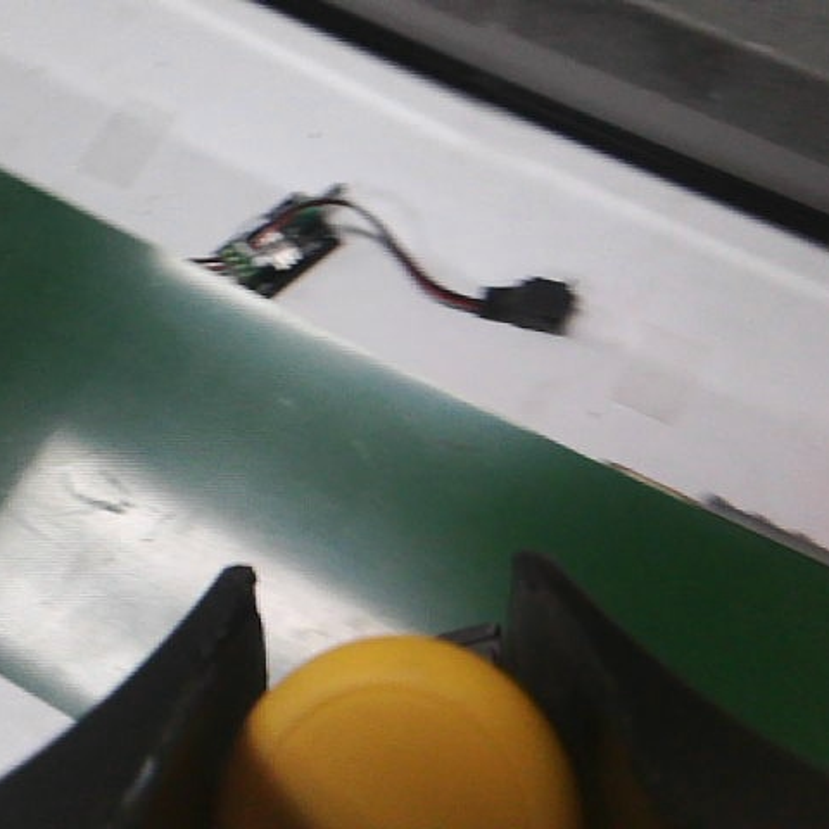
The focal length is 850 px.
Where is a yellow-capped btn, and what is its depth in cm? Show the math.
Location: (396, 733)
Opposite edges: (242, 732), (553, 732)
Apparent span = 553 - 242 = 311 px
Real span ≈ 3.3 cm
Depth = focal length * real span / apparent span = 850 * 3.3 / 311 = 9.0 cm
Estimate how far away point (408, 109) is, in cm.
40.7
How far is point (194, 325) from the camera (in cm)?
30.3
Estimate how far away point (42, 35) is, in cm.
43.1
